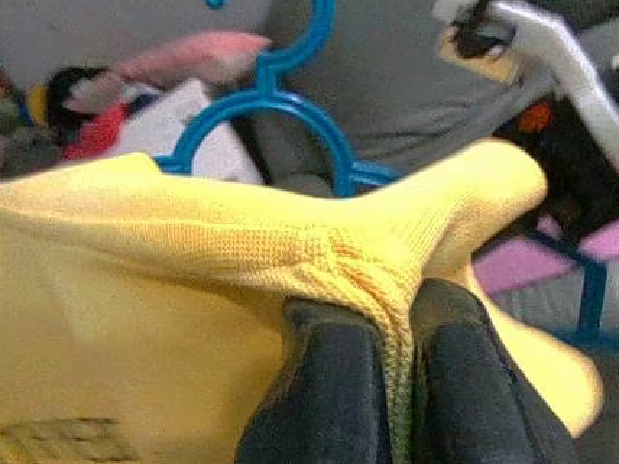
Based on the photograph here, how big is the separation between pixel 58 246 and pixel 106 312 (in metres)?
0.02

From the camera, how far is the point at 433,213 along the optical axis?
9.6 cm

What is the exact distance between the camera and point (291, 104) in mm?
253

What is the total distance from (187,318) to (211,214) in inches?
0.98

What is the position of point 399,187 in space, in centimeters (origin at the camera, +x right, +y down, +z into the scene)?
(1.6, -0.8, 10.1)

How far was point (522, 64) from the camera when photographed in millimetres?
231

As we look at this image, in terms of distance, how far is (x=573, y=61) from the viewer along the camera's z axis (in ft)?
0.71

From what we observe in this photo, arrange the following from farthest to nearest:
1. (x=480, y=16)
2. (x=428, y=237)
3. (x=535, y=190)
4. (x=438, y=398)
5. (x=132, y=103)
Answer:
(x=132, y=103) > (x=480, y=16) > (x=535, y=190) > (x=428, y=237) > (x=438, y=398)

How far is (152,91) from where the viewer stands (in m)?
1.09

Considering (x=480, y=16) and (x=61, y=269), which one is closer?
(x=61, y=269)

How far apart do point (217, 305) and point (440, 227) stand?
0.04m

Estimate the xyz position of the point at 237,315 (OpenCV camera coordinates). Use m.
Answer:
(-0.013, 0.016, 0.108)

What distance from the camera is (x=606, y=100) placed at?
0.700 feet

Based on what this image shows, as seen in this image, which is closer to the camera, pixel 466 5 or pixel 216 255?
pixel 216 255

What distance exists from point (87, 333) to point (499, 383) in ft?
0.37

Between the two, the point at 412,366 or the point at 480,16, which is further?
the point at 480,16

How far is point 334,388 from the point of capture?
0.210 ft

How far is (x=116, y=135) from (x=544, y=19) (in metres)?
0.89

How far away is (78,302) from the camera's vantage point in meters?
0.14

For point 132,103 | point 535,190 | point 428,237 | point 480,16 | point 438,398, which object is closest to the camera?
point 438,398

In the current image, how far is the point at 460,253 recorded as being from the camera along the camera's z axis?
10.9 cm

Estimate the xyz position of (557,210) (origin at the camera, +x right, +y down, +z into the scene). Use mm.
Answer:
(103, -9, 238)
